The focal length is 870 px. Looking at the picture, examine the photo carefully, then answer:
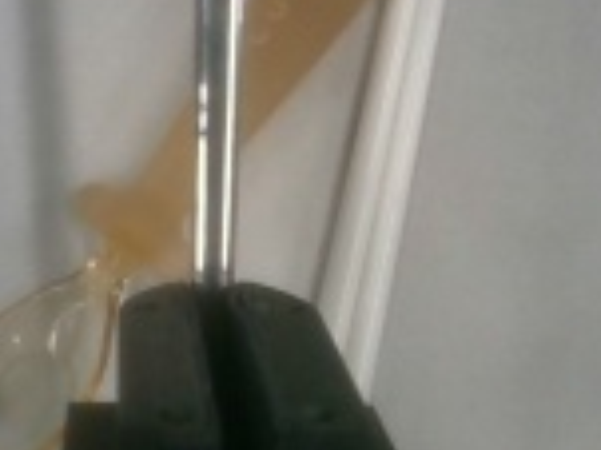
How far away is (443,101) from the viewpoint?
179 millimetres

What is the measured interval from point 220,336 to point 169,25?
0.09 metres

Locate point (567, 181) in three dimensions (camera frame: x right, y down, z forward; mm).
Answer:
(51, -8, 186)

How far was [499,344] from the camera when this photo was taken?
18.2 cm

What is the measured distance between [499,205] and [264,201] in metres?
0.05

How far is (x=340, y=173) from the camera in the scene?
174 millimetres

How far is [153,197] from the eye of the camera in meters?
0.16

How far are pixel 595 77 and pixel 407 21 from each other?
40mm

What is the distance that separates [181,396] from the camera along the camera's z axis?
0.07m

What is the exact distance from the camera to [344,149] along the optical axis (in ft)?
0.57

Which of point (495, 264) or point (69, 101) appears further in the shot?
point (495, 264)

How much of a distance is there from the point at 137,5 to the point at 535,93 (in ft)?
0.26

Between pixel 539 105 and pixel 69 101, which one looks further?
pixel 539 105

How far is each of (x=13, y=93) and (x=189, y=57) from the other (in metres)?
0.03

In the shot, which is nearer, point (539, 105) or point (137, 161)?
point (137, 161)

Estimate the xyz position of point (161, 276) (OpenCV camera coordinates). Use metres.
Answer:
(-0.026, 0.010, 0.158)

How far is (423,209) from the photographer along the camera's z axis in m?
0.18

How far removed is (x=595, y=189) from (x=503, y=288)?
0.03 meters

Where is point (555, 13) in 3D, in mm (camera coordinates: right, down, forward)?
(48, -41, 185)

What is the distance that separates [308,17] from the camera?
15.6cm

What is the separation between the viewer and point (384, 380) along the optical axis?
0.579 ft
